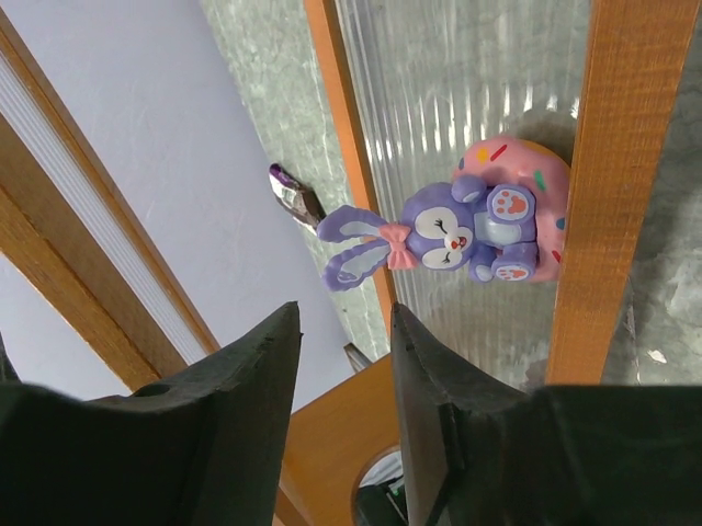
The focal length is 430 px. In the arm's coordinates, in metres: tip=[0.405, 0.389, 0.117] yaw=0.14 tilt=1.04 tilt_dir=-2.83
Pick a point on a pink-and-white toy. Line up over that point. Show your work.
Pink-and-white toy: at (496, 221)
Spot straight below the gripper: (477, 242)
Offset right in the picture: about 0.002 m
Offset up in the picture: about 0.015 m
Picture right, in the arm's axes = (cos(yaw), sin(yaw)) = (cos(0.14), sin(0.14)) = (0.990, 0.140)
Picture up, in the arm's axes = (-sin(yaw), cos(yaw)) = (-0.140, 0.990)
Move = offset right * picture right + offset up * picture up = 0.002 * (0.990, 0.140) + 0.015 * (-0.140, 0.990) = (0.000, 0.015) m
Goal = tip + move = (0.405, 0.389) + (0.000, 0.015) = (0.405, 0.404) m
Distance to move = sqrt(0.000^2 + 0.015^2) = 0.015 m
Lined up to begin with (within 0.02 m)? 0.015 < 0.02, so yes
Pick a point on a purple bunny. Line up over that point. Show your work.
Purple bunny: at (459, 224)
Spot straight below the gripper: (477, 242)
Offset right in the picture: about -0.008 m
Offset up in the picture: about 0.005 m
Picture right, in the arm's axes = (cos(yaw), sin(yaw)) = (cos(0.14), sin(0.14)) = (0.990, 0.140)
Picture up, in the arm's axes = (-sin(yaw), cos(yaw)) = (-0.140, 0.990)
Move = offset right * picture right + offset up * picture up = -0.008 * (0.990, 0.140) + 0.005 * (-0.140, 0.990) = (-0.009, 0.004) m
Goal = tip + move = (0.405, 0.389) + (-0.009, 0.004) = (0.396, 0.393) m
Distance to move = sqrt((-0.009)^2 + 0.004^2) = 0.010 m
Lined up to begin with (within 0.02 m)? 0.010 < 0.02, so yes
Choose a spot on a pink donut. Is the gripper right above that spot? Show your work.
Pink donut: at (502, 159)
Spot straight below the gripper: (477, 242)
Offset right in the picture: about -0.014 m (measured parallel to the ground, though from here the point appears right of the landing spot)
Offset up in the picture: about 0.025 m
Picture right, in the arm's axes = (cos(yaw), sin(yaw)) = (cos(0.14), sin(0.14)) = (0.990, 0.140)
Picture up, in the arm's axes = (-sin(yaw), cos(yaw)) = (-0.140, 0.990)
Move = offset right * picture right + offset up * picture up = -0.014 * (0.990, 0.140) + 0.025 * (-0.140, 0.990) = (-0.017, 0.023) m
Goal = tip + move = (0.405, 0.389) + (-0.017, 0.023) = (0.388, 0.412) m
Distance to move = sqrt((-0.017)^2 + 0.023^2) = 0.029 m
Lined up (within 0.02 m)? 0.029 >= 0.02, so no
